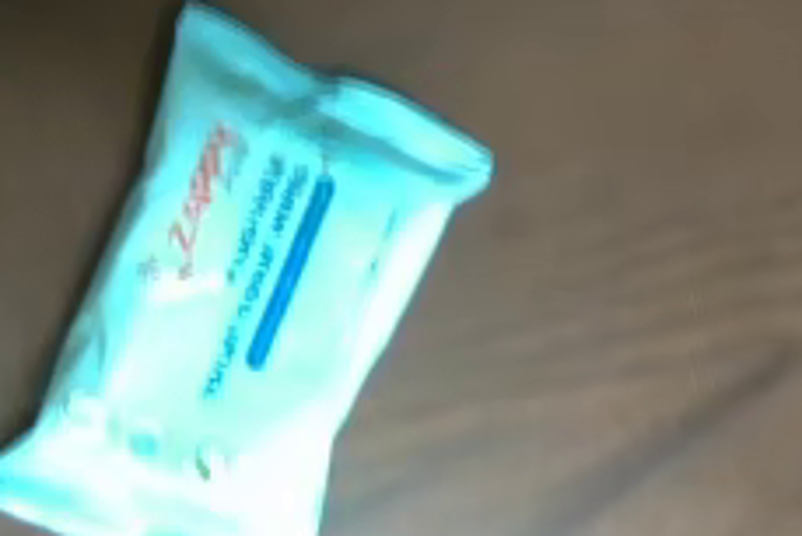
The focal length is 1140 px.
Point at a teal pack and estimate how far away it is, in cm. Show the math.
Pixel: (302, 183)
Edge pixels: (102, 261), (366, 375)
Size in pixels = √((366 - 102)² + (375 - 261)²) = 288 px
True size ≈ 7.0 cm
Distance = focal length · true size / size in pixels = 1140 · 7.0 / 288 = 27.7 cm
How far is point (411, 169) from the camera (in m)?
0.283
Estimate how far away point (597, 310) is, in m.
0.305
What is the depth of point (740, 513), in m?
0.308
